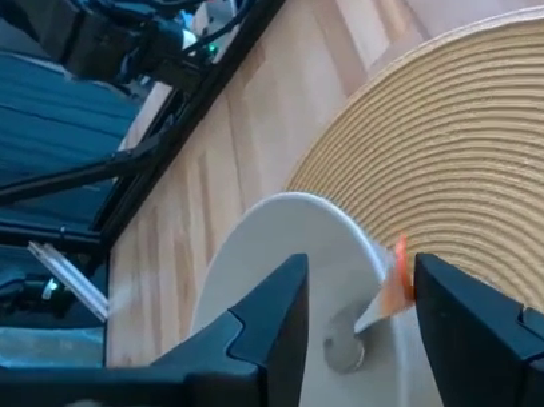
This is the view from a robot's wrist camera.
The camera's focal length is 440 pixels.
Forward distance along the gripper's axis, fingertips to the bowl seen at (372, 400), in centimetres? Around 8.2cm to go.
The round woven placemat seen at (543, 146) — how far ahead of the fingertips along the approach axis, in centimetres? 8.9cm along the approach axis.
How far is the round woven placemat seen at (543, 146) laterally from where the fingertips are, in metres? That's 0.081m right.
